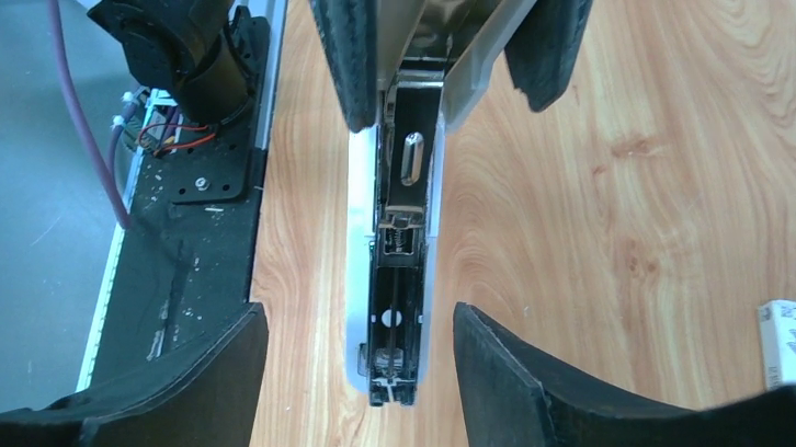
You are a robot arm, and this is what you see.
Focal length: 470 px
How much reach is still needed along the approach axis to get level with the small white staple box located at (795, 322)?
6.0 centimeters
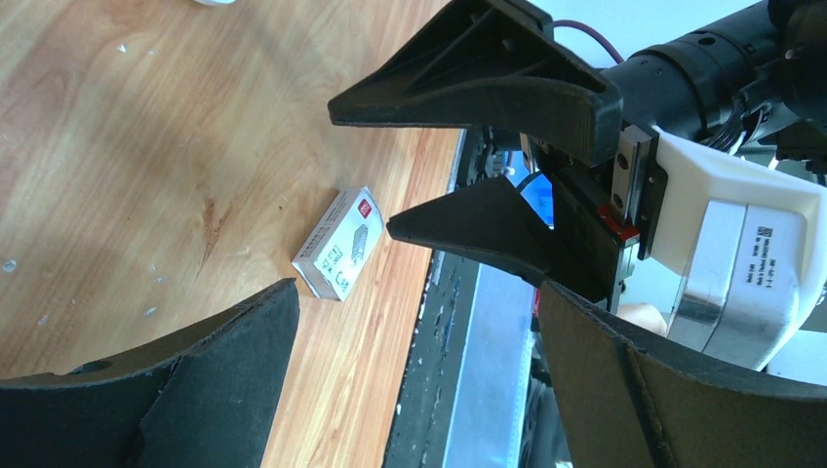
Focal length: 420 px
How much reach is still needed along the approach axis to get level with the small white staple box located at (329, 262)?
3.7 centimeters
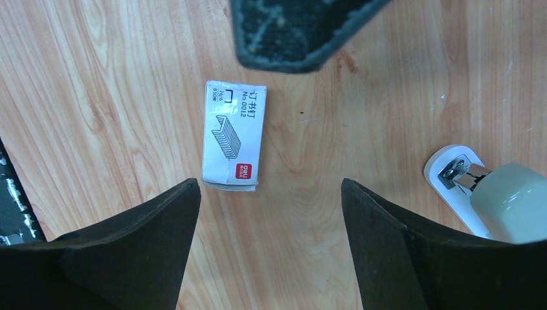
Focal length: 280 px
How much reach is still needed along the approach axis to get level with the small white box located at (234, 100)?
3.0 centimeters
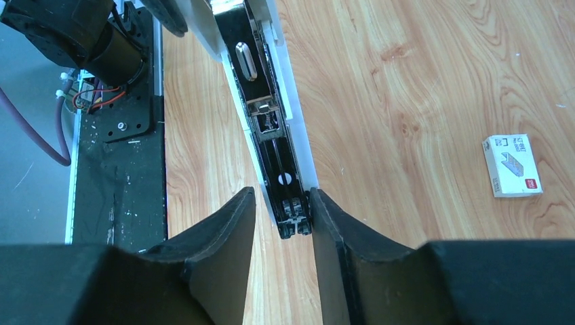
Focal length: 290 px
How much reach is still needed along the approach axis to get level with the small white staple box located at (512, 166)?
7.5 centimeters
